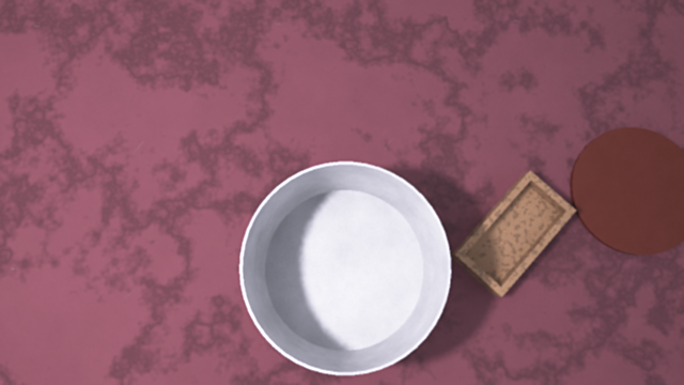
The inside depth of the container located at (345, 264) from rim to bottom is 2.7 inches.
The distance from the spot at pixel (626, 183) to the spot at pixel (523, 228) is 3.5 inches.
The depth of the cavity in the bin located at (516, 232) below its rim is 0.5 inches.
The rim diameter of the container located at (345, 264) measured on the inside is 4.9 inches.
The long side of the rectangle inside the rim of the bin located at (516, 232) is 2.9 inches.
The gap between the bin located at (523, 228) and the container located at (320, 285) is 0.8 inches.
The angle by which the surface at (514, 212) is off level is 0 degrees.
